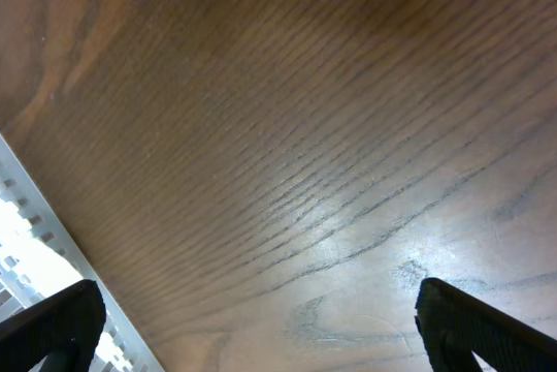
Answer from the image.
The white basket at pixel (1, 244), left or right of the fingertips, and how much in cm? Answer: Left by 15.1 cm
Does the TCP fall short of the white basket after 18 cm along its heading? Answer: No
